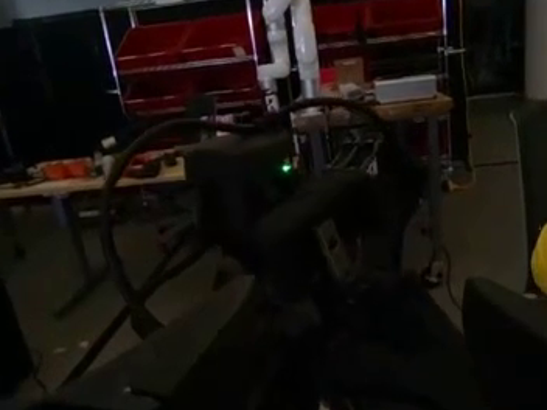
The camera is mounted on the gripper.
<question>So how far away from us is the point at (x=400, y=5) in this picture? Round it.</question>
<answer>3.6 meters.</answer>
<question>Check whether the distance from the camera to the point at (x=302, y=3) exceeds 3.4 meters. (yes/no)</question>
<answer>No.</answer>
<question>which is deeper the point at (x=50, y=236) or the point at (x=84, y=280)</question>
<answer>The point at (x=50, y=236).</answer>
